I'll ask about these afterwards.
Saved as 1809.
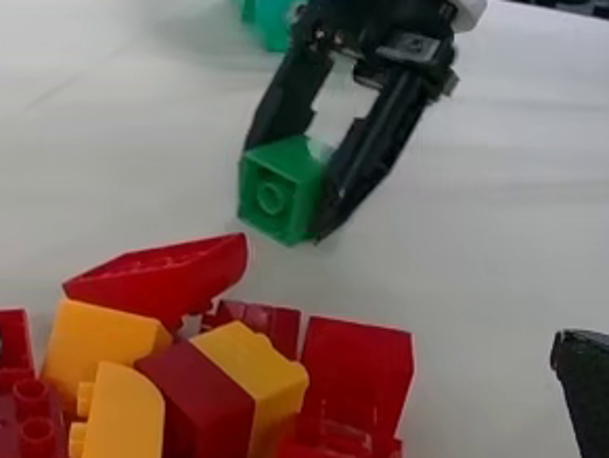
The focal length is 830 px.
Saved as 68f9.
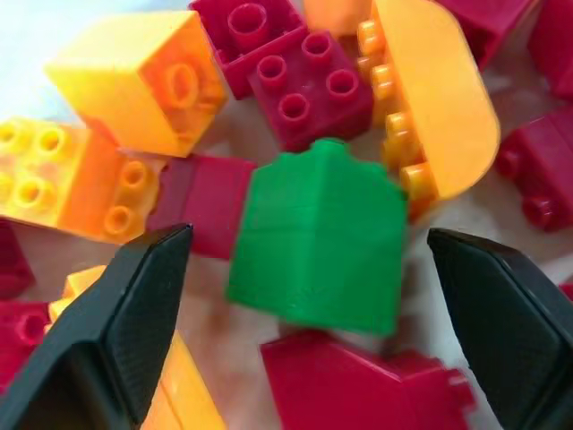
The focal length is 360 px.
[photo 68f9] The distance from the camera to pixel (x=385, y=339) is 4 inches.
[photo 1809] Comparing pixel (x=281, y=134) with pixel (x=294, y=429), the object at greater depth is pixel (x=281, y=134).
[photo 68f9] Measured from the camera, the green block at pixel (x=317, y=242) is 3 inches away.
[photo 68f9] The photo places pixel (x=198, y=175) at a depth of 4 inches.
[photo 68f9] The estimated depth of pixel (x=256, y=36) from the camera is 4 inches.
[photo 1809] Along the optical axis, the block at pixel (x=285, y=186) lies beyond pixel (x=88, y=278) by 3 inches.
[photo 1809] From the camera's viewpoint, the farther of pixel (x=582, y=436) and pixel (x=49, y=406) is pixel (x=49, y=406).
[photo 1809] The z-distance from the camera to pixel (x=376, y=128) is 13 inches.
